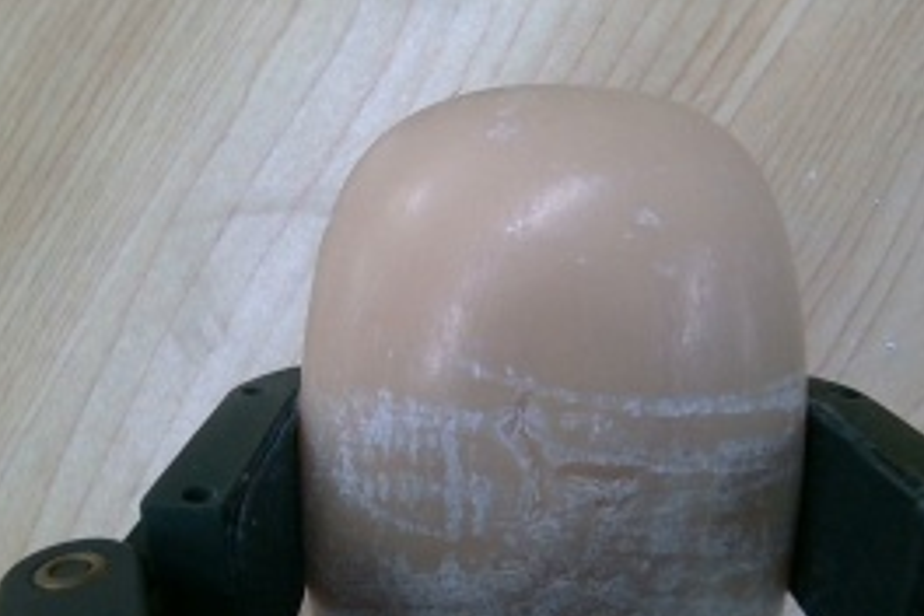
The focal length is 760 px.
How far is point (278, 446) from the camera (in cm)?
7.6
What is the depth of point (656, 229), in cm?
6.5
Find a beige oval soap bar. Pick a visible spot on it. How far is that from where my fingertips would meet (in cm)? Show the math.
Where the fingertips would meet: pixel (530, 426), depth ≈ 11.2 cm
Beige oval soap bar: pixel (558, 383), depth ≈ 6.5 cm
Ahead = object depth − fingertip depth = 6.5 − 11.2 = -4.7 cm
Right of the fingertips ≈ -0.2 cm
Down from the fingertips ≈ -0.5 cm
Total distance = √(ahead² + right² + down²) = √((-4.7)² + (-0.2)² + (-0.5)²) = 4.7 cm
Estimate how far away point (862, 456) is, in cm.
7.3
